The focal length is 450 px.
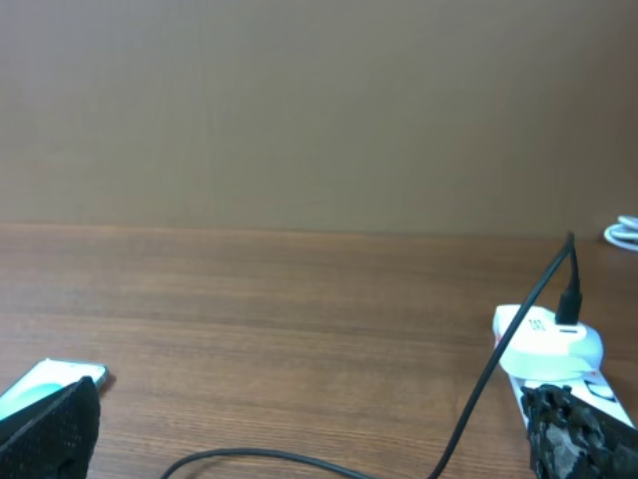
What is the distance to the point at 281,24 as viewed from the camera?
549 mm

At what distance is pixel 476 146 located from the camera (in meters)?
0.584

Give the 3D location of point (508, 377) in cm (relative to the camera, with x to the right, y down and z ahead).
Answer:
(15.7, 11.4, 37.2)

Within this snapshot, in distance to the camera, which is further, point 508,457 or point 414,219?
point 414,219

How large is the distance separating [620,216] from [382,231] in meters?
0.318

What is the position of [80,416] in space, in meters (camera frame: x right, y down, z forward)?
(-0.047, 0.035, 0.087)

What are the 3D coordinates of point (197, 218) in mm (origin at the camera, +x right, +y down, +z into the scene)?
(-182, -32, 669)

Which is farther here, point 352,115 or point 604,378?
point 352,115

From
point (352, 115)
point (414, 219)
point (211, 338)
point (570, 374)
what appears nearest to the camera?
point (570, 374)

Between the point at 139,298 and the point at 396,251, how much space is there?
319 millimetres

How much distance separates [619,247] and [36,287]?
2.406ft

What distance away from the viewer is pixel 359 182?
620 millimetres

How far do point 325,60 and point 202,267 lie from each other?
0.301 meters

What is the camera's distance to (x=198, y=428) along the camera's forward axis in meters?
0.327

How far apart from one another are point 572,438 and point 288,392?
30.1cm

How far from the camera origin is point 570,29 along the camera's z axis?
0.519 meters

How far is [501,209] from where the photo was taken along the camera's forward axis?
61.5 cm

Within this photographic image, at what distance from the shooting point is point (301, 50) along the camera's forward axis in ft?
1.834

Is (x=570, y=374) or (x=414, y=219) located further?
(x=414, y=219)

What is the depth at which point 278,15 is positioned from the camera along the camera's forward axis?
1.789ft

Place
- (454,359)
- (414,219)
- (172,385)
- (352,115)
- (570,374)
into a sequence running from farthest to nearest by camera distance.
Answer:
1. (414,219)
2. (352,115)
3. (454,359)
4. (172,385)
5. (570,374)

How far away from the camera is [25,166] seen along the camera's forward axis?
2.183 ft

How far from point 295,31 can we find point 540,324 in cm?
43.1
